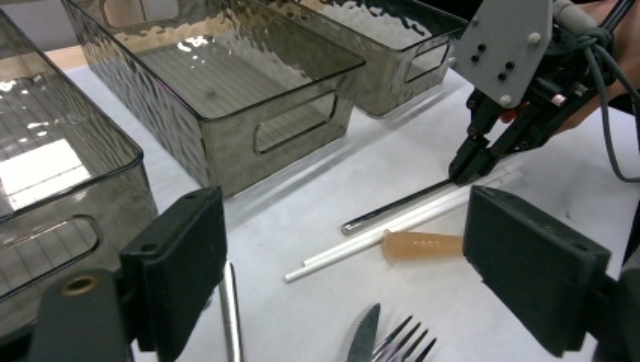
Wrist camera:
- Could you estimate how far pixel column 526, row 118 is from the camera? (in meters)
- Approx. 0.24 meters.
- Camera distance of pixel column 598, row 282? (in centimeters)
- Approx. 6 centimeters.
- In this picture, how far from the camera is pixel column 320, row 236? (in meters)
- Approx. 0.24 meters.
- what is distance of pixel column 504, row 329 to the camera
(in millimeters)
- Approx. 206 millimeters.
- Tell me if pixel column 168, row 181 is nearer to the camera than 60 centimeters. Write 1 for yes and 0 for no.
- 1
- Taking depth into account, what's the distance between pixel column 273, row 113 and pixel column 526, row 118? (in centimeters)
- Approx. 18 centimeters.
